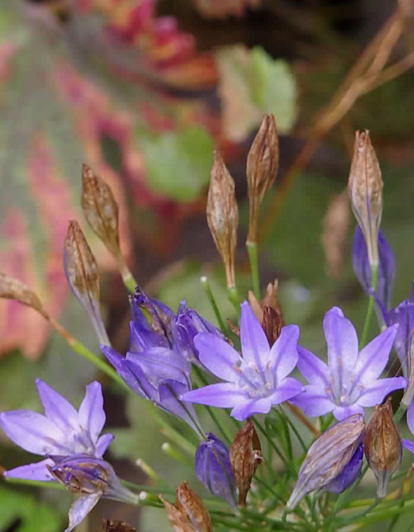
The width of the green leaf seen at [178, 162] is 2.4 cm.
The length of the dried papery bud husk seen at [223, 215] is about 2.9 cm.
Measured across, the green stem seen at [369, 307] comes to 0.1 cm.
